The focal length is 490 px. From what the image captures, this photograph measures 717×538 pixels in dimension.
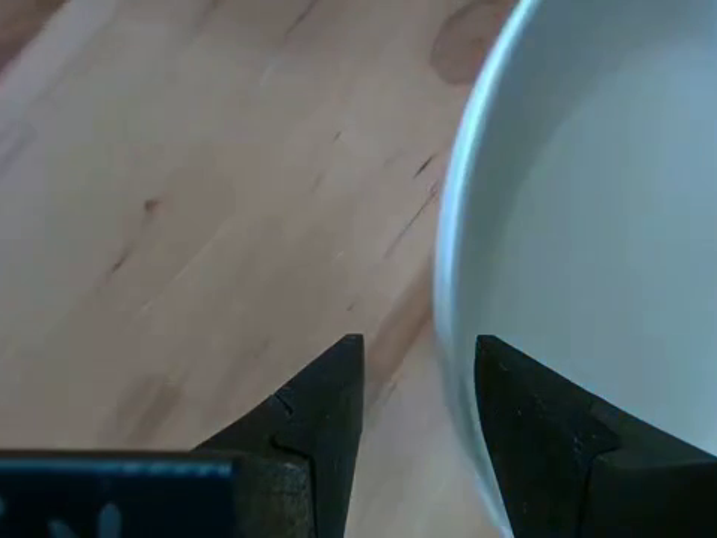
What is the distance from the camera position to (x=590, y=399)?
0.236 ft

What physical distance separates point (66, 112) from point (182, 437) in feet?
0.23

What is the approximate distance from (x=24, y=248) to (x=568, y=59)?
12.7cm

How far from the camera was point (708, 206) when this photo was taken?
0.15 metres

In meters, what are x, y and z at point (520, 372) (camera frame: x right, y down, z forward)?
(0.028, 0.018, 0.083)

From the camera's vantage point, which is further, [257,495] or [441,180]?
[441,180]

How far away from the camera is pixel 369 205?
11.9 centimetres

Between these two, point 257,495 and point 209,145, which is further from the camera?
point 209,145

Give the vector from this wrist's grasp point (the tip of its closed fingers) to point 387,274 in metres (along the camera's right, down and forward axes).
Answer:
(-0.008, -0.019, 0.015)

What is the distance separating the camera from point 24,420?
95 millimetres

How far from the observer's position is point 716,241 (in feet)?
0.49

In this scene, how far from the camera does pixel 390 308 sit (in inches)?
4.92

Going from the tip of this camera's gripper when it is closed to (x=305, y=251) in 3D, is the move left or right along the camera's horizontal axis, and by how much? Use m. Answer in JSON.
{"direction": "left", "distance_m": 0.028}

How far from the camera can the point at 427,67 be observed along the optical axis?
0.398 ft

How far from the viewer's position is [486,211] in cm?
11.6

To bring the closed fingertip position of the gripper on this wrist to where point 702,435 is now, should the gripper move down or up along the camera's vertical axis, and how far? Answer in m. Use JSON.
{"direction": "down", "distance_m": 0.034}

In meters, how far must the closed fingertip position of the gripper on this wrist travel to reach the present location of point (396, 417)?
0.03

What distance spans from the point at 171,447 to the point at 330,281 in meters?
0.05

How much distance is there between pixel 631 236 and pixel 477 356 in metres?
0.07

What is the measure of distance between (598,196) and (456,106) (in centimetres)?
4.7

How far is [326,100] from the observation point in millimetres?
112

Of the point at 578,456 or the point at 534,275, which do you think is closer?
the point at 578,456

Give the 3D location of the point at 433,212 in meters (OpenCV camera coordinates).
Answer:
(0.020, -0.015, 0.127)

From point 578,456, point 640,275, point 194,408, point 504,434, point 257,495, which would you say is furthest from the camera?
point 640,275

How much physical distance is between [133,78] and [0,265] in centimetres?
4.3

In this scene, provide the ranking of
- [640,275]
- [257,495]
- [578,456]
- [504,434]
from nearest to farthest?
1. [257,495]
2. [578,456]
3. [504,434]
4. [640,275]

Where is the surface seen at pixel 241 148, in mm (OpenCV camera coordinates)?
(-25, -26, 105)
